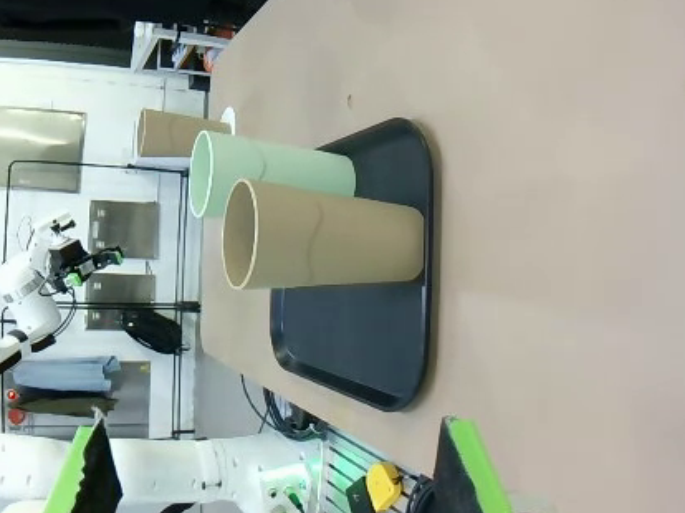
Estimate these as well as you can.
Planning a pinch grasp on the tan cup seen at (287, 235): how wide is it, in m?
approx. 0.069 meters
